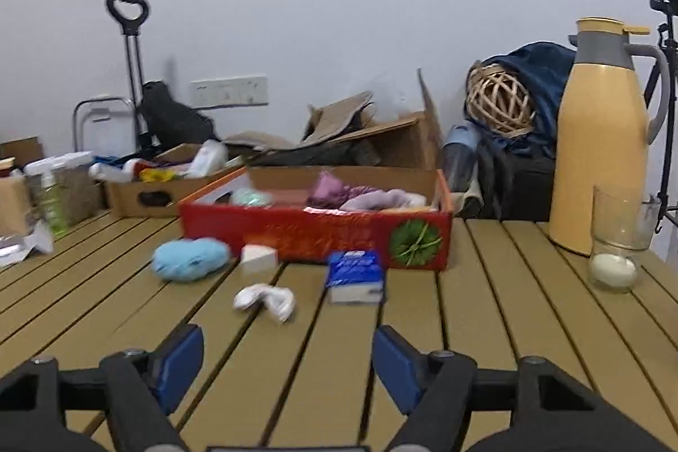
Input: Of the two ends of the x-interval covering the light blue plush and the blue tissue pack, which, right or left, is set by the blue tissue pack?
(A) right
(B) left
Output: (A)
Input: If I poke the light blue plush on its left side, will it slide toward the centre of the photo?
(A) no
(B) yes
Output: (B)
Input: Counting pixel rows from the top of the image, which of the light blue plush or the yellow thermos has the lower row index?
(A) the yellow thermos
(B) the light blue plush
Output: (A)
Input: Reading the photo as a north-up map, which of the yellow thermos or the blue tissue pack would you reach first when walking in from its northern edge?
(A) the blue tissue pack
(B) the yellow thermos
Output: (B)
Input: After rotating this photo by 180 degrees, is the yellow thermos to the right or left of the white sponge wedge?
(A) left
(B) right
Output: (A)
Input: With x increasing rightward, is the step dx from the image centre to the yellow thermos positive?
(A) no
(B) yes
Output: (B)
